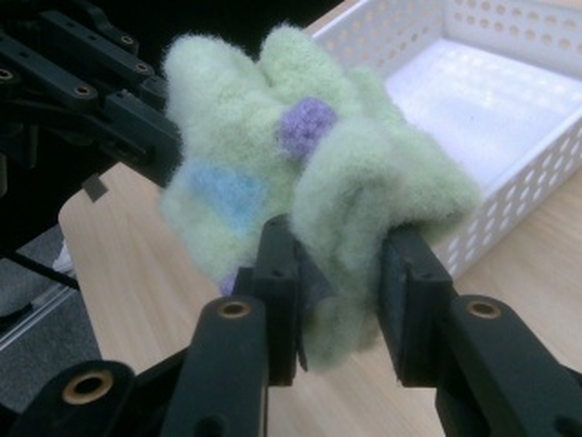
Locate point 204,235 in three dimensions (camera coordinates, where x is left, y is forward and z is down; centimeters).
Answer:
(2.7, 12.2, 0.5)

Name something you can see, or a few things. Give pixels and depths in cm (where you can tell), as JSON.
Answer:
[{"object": "basket", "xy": [570, 101]}, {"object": "toy", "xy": [313, 173], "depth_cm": 8.2}]

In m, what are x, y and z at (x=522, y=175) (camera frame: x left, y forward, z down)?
(-0.121, 0.204, -0.022)

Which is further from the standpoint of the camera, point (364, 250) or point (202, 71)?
point (202, 71)

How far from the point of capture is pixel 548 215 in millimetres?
254

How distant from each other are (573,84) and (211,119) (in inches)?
12.63

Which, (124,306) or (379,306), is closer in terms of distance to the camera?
(379,306)

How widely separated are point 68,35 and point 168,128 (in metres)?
0.068

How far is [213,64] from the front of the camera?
121 mm

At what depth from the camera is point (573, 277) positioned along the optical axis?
228 mm

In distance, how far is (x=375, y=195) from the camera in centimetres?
7.9

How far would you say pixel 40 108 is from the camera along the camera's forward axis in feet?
0.432

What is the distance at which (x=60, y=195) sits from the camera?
1.372 m

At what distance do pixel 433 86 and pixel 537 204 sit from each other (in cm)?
15.7

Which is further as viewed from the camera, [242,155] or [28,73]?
[28,73]

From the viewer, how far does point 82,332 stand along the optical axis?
122.7 cm

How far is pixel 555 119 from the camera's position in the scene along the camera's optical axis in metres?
0.295

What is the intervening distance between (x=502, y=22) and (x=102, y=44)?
0.327m
